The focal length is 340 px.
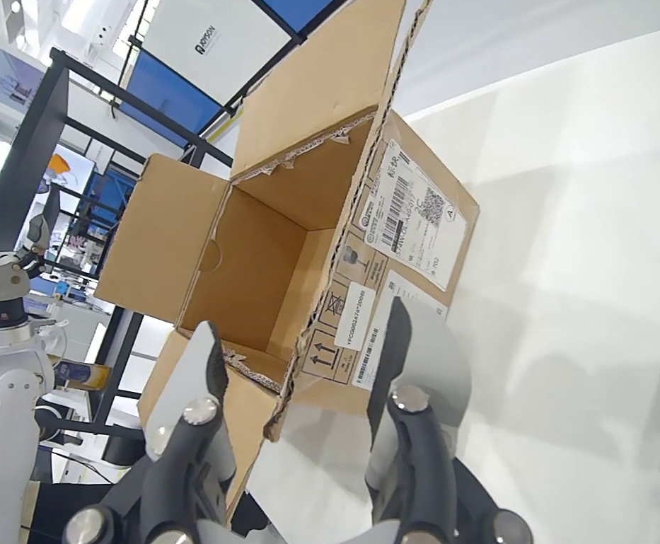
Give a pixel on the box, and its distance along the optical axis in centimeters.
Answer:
(296, 219), 56.5 centimeters

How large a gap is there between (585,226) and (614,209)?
0.075 ft

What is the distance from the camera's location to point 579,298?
10.45 inches

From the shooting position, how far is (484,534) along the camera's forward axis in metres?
0.06

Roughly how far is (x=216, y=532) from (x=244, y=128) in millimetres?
513

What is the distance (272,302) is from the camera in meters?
0.56

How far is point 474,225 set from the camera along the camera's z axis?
36.4cm

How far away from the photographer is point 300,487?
1.323 feet

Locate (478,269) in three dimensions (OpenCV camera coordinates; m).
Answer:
(0.146, 0.000, 0.343)

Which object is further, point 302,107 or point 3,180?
point 3,180

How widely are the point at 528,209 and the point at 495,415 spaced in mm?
190

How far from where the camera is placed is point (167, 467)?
2.62 inches

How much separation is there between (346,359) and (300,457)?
9.06 inches

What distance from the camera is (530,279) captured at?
0.986ft

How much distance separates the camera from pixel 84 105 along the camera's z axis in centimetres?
330.8

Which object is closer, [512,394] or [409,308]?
[409,308]

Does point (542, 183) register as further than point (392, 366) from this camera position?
Yes

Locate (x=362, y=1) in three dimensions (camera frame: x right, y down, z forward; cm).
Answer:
(2.9, -24.6, 32.4)
